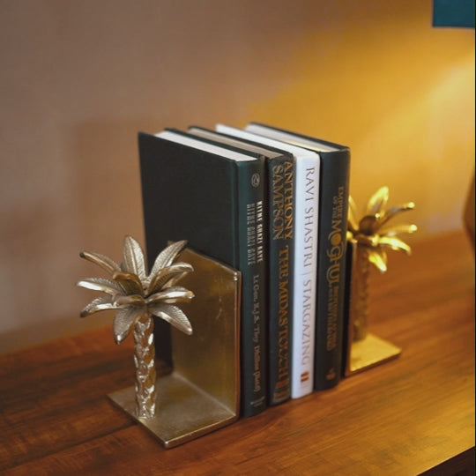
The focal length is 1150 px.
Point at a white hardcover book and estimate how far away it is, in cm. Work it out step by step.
Location: (301, 254)
Opposite edges: (290, 145), (311, 391)
Size in pixels = √((311 − 290)² + (391 − 145)²) = 247 px
Actual size ≈ 22.9 cm
Depth = focal length × actual size ÷ size in pixels = 1150 × 22.9 ÷ 247 = 106.6 cm
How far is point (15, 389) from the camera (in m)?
1.103
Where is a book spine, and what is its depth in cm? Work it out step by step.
Location: (252, 284)
Opposite edges: (252, 160), (254, 412)
Size in pixels = √((254 − 252)² + (412 − 160)²) = 252 px
Actual size ≈ 22.6 cm
Depth = focal length × actual size ÷ size in pixels = 1150 × 22.6 ÷ 252 = 103.1 cm
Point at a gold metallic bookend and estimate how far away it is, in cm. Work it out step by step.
Location: (199, 360)
Opposite edges: (176, 444), (224, 266)
Size in pixels = √((224 − 176)² + (444 − 266)²) = 184 px
Actual size ≈ 17.0 cm
Depth = focal length × actual size ÷ size in pixels = 1150 × 17.0 ÷ 184 = 106.2 cm
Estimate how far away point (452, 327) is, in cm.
123.3
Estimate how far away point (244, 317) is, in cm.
103.4
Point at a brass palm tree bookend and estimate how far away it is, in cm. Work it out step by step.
Location: (192, 352)
Opposite edges: (130, 237), (201, 435)
Size in pixels = √((201 − 130)² + (435 − 237)²) = 210 px
Actual size ≈ 19.1 cm
Depth = focal length × actual size ÷ size in pixels = 1150 × 19.1 ÷ 210 = 104.6 cm
